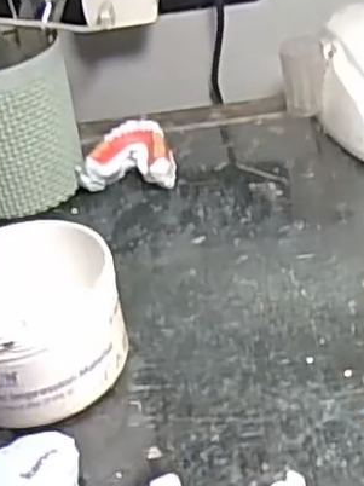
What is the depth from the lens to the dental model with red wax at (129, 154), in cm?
58.0
